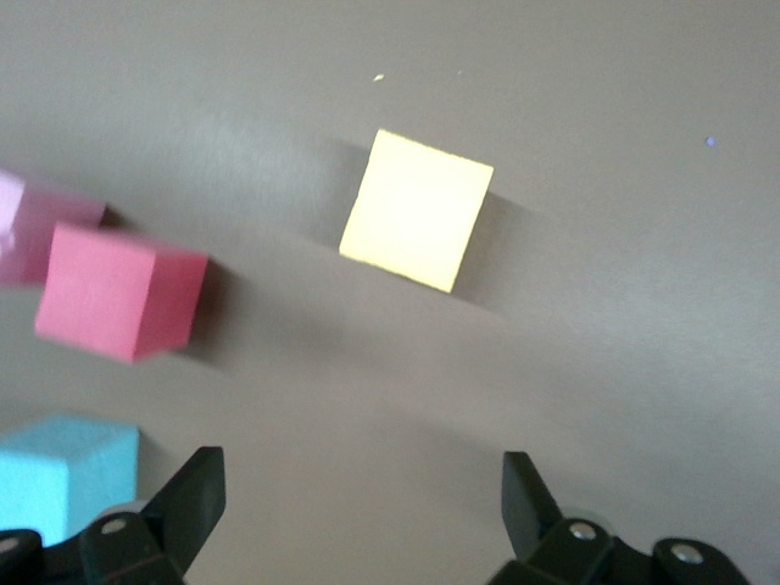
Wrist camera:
Q: Lining up with the yellow block near 421,195 — what's the left/right and up/down move for the gripper, in mm?
A: 23 mm to the right / 106 mm up
Q: Along the hand's own axes, what displacement gets it to the pink block near 120,291, in mm?
A: 136 mm to the left / 57 mm up / 91 mm forward
Q: From the wrist camera, does the light blue cube show up left or right of the gripper?
A: left
Q: Along the direction of approach, how far does the light blue cube lie ahead of the tips, in mm?
A: 92 mm
Q: Estimate how far from the lens the yellow block near 421,195 is. Answer in mm.
A: 231 mm
